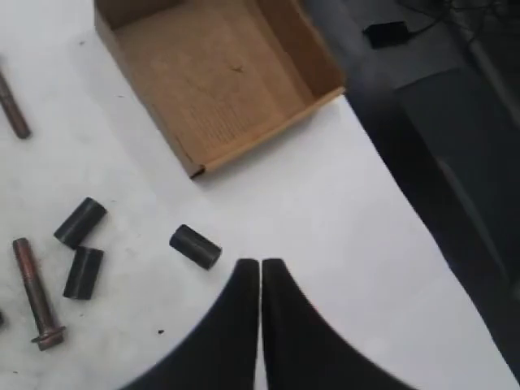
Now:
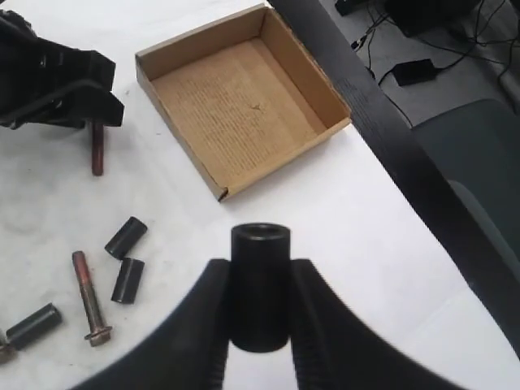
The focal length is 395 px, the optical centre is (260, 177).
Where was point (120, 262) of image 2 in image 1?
[73, 251]
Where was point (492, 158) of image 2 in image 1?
[463, 130]
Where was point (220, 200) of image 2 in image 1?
[193, 177]
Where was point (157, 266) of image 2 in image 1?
[118, 255]
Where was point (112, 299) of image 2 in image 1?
[65, 295]
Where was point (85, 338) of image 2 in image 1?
[32, 341]
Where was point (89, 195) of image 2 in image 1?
[34, 168]
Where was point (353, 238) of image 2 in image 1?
[339, 222]
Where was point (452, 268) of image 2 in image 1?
[437, 253]
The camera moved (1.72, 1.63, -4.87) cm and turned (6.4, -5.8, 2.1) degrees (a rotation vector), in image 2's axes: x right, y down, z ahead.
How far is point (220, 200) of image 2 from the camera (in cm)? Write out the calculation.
In image 1: (193, 177)
Lens distortion: small
Without the rotation = (193, 177) rotated by (-6.4, 5.8, -2.1) degrees = (234, 223)
Parallax in y = 223 - 200 = 23 px
Pixels from centre = 223 - 177 = 46 px
Depth = (focal length * move down - pixels from centre * move ahead) / parallax = (395 * 1.63 - 46 * (-4.87)) / 23 = (643.85 - (-224.02)) / 23 = 867.87 / 23 = 37.7 cm
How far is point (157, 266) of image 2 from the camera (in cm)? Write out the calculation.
In image 1: (118, 255)
Lens distortion: small
Without the rotation = (118, 255) rotated by (-6.4, 5.8, -2.1) degrees = (162, 303)
Parallax in y = 303 - 266 = 37 px
Pixels from centre = 303 - 177 = 126 px
Depth = (focal length * move down - pixels from centre * move ahead) / parallax = (395 * 1.63 - 126 * (-4.87)) / 37 = (643.85 - (-613.62)) / 37 = 1257.47 / 37 = 34.0 cm
